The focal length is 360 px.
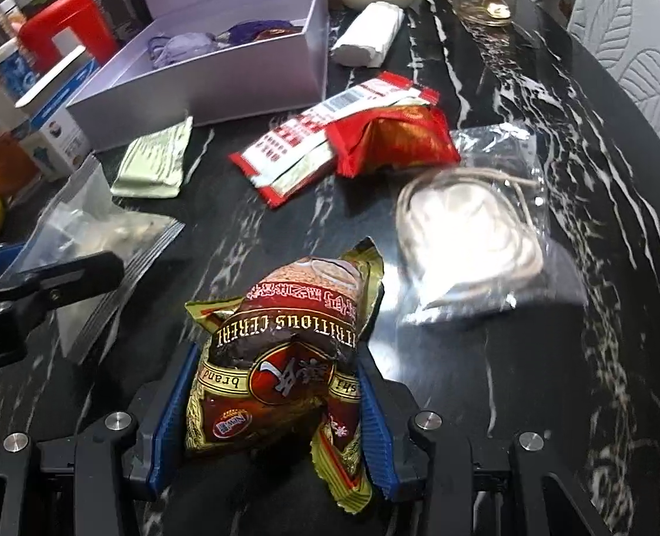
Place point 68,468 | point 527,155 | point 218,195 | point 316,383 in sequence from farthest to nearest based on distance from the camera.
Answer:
point 218,195, point 527,155, point 316,383, point 68,468

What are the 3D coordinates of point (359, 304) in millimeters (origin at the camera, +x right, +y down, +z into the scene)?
(10, 12, 123)

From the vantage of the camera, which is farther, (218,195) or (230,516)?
(218,195)

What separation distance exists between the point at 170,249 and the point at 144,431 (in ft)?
0.452

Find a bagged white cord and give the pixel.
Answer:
[469,230]

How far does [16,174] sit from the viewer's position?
0.788ft

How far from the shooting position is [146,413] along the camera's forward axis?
76 millimetres

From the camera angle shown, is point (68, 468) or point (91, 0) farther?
point (91, 0)

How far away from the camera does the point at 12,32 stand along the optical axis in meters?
0.200

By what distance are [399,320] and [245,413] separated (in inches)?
3.14

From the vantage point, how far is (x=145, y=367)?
150mm

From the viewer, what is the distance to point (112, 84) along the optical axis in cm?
28.7

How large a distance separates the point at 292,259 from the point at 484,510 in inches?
5.43

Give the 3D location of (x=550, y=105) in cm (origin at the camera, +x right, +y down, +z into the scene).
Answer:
(16.8, -11.4, 21.1)

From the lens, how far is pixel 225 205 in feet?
0.658

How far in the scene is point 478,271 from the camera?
5.13 inches

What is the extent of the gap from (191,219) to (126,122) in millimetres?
139

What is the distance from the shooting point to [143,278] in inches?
7.10
